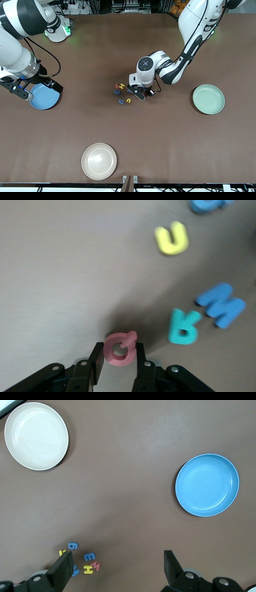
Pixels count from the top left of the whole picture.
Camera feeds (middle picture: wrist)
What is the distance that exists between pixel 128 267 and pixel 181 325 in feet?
0.250

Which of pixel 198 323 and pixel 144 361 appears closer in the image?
pixel 144 361

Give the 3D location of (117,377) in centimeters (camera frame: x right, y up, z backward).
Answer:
(-1.3, -8.9, -17.2)

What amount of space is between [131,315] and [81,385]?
85 millimetres

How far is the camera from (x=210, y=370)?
0.163m

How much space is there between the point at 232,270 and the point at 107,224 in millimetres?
126

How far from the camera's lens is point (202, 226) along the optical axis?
141mm

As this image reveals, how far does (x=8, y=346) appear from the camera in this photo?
6.85 inches

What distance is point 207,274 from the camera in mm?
148

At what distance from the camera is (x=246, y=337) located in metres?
0.155

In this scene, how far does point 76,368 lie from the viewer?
4.33 inches

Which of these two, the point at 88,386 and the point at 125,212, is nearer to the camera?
the point at 88,386

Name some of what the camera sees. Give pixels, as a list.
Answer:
- red round lower-case letter (119,349)

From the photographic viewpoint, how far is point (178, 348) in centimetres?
16.2

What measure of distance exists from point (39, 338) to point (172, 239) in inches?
6.86

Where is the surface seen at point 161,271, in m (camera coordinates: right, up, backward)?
(0.031, 0.025, -0.150)

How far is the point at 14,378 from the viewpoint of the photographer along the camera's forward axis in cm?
18.1

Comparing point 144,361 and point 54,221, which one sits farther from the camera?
point 54,221
